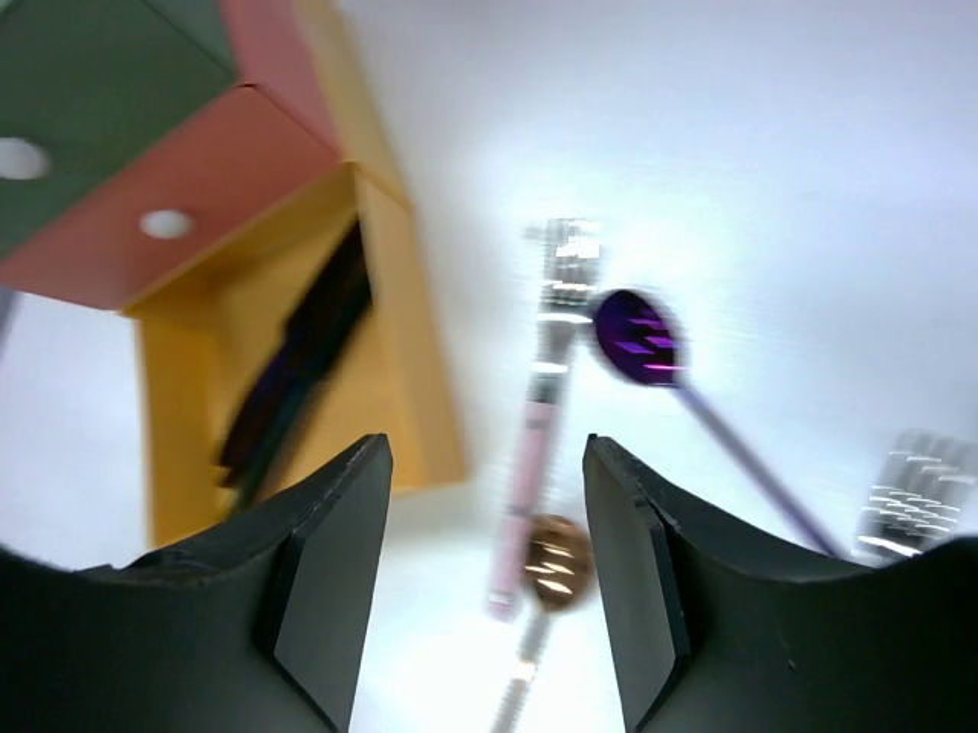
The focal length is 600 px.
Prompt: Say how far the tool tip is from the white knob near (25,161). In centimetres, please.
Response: 24.2 cm

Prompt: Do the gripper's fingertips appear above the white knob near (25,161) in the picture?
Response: no

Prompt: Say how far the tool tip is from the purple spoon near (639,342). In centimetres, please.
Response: 16.7 cm

